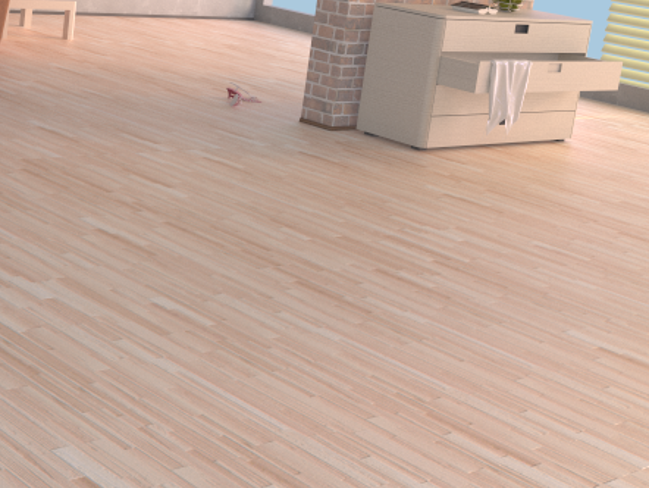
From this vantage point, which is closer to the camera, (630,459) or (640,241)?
(630,459)

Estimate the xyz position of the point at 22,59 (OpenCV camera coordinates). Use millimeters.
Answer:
(-1626, -992, 6870)

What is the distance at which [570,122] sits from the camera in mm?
6616

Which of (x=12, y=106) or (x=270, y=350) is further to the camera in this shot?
(x=12, y=106)

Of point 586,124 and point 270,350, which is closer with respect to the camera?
point 270,350

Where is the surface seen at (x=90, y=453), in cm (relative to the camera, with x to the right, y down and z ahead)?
(-44, 39, 242)

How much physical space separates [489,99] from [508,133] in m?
0.59

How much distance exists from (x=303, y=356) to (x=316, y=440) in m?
0.47

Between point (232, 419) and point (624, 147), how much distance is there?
447 centimetres

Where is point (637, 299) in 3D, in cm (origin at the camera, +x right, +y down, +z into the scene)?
(93, 16, 402)

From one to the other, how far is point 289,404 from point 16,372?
23.0 inches

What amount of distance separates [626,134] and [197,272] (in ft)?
13.5

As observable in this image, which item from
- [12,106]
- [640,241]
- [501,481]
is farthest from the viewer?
[12,106]

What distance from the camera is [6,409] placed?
8.37ft

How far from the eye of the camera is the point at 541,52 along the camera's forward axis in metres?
6.27

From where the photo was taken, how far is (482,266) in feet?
13.5

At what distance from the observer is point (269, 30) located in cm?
992

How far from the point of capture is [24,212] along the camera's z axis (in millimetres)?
3944

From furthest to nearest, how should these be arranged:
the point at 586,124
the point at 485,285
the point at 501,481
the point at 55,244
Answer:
1. the point at 586,124
2. the point at 485,285
3. the point at 55,244
4. the point at 501,481

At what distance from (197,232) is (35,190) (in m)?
0.61

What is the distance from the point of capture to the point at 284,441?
8.59ft

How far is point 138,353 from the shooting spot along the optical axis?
2.95 m

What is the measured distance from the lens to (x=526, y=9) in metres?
6.72
